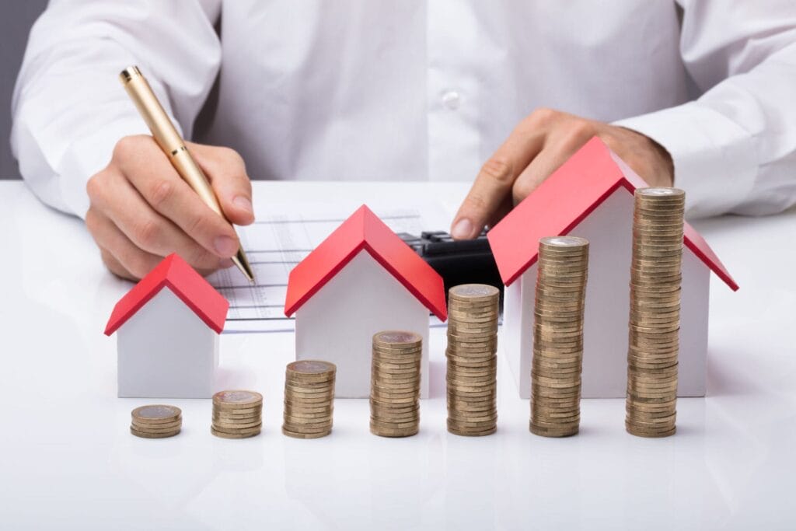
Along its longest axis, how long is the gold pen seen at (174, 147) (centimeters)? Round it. 14cm
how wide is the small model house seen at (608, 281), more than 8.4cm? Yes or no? yes
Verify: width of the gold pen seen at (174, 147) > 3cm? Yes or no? no
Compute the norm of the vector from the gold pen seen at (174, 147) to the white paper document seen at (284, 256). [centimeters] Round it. 9cm
